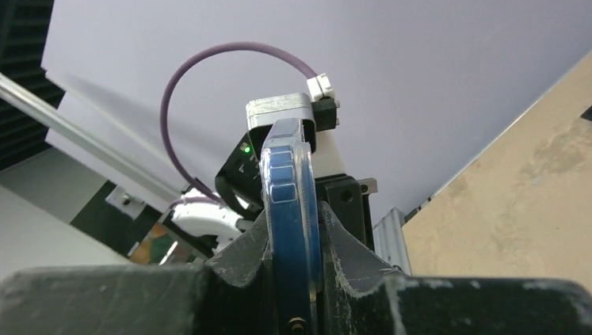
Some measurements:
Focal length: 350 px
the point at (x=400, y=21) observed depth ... 0.622 meters
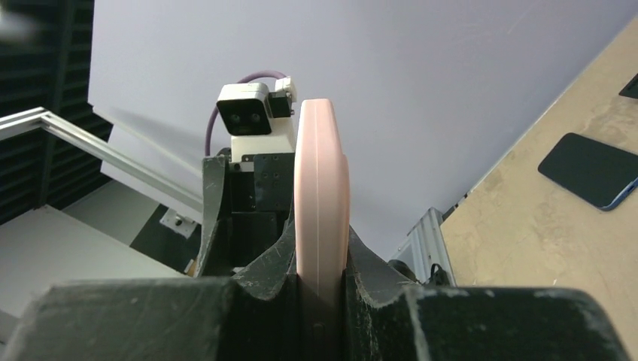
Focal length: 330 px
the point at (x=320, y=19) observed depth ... 0.622 meters
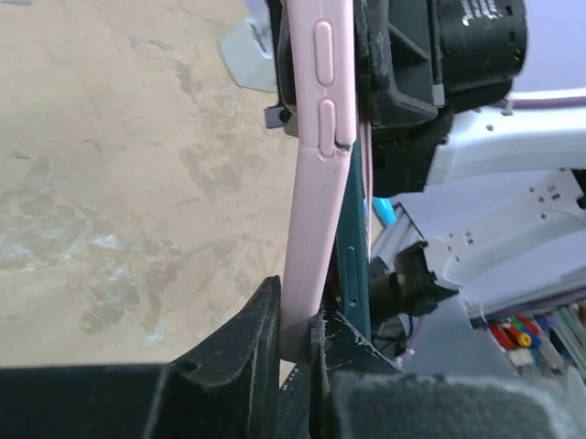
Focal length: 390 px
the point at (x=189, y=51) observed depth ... 0.597 meters
